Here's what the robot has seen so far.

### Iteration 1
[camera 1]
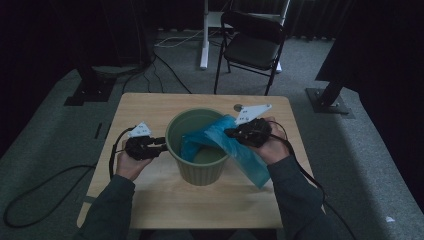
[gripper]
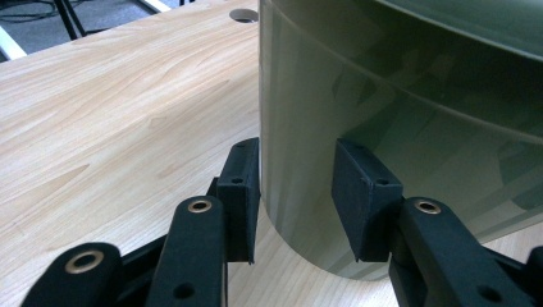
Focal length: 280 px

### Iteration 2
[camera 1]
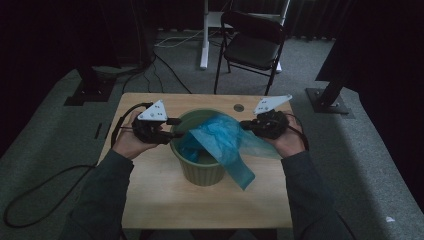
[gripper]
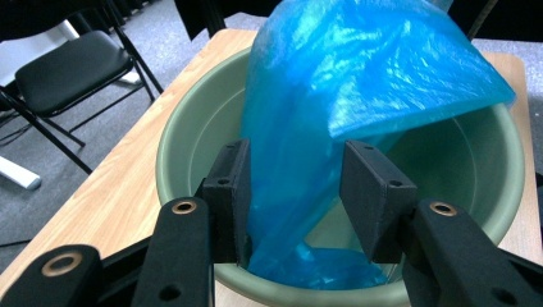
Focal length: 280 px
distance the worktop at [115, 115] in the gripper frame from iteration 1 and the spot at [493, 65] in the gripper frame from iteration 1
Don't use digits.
Thirty centimetres
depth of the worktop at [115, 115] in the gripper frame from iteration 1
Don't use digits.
Twenty-eight centimetres
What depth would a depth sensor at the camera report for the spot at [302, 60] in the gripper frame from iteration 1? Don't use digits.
Ten centimetres
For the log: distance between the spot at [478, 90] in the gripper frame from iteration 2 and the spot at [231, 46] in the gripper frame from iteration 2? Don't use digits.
Fifty-five centimetres
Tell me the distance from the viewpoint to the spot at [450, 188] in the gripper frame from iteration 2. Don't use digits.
Nineteen centimetres
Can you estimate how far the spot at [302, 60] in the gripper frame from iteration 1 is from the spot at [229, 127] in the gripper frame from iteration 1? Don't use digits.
Nineteen centimetres
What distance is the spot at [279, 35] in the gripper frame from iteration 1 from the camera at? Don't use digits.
Nine centimetres
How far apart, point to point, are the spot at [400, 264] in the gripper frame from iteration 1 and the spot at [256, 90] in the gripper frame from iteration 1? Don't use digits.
Twenty-eight centimetres
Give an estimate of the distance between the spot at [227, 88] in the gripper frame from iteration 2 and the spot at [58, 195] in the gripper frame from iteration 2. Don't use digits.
One hundred thirty-seven centimetres
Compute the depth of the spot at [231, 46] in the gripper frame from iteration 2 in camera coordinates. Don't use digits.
Sixty-two centimetres
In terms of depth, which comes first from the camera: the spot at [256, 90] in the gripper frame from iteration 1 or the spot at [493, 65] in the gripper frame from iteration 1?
The spot at [493, 65] in the gripper frame from iteration 1
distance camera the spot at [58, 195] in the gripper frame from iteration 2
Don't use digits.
One hundred twenty-four centimetres
